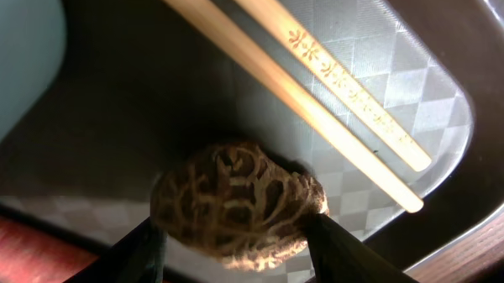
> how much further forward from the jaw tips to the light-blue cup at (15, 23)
0.6 centimetres
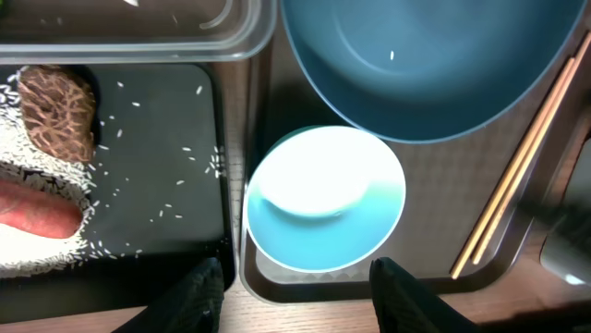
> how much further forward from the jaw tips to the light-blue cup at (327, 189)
15.7 centimetres
